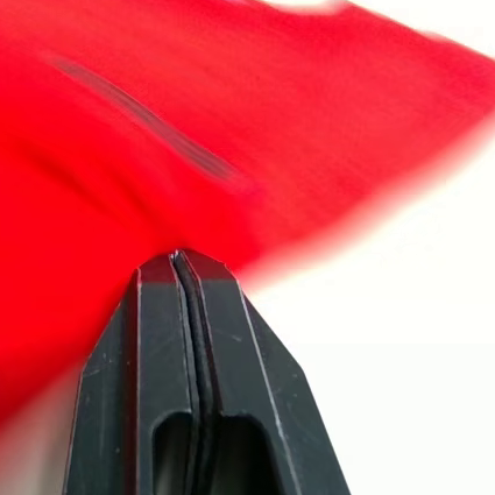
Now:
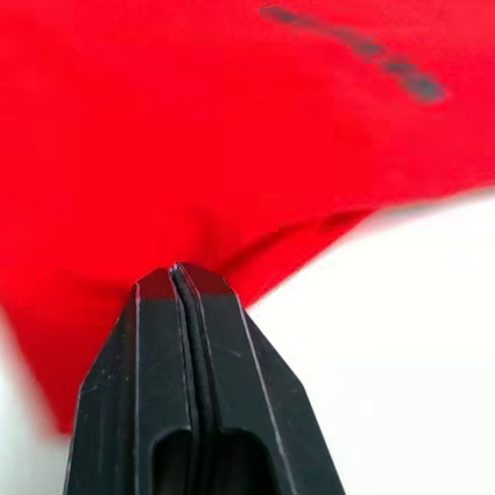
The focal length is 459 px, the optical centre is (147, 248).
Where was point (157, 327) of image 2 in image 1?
on the gripper
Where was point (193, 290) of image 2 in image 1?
on the gripper
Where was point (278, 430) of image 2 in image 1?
on the gripper
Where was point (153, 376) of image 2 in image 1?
on the gripper
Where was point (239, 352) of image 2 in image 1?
on the gripper
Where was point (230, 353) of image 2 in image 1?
on the gripper
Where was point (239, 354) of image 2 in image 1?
on the gripper
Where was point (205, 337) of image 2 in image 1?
on the gripper
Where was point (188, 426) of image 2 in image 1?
on the gripper
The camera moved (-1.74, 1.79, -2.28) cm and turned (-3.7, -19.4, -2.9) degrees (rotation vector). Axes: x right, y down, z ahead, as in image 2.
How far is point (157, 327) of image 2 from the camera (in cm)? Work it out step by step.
Same point in image 1: it moves with the camera, so can't triangulate
Depth ≈ 6.8 cm
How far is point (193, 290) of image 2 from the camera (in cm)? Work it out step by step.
Same point in image 1: it moves with the camera, so can't triangulate
Depth ≈ 7.4 cm
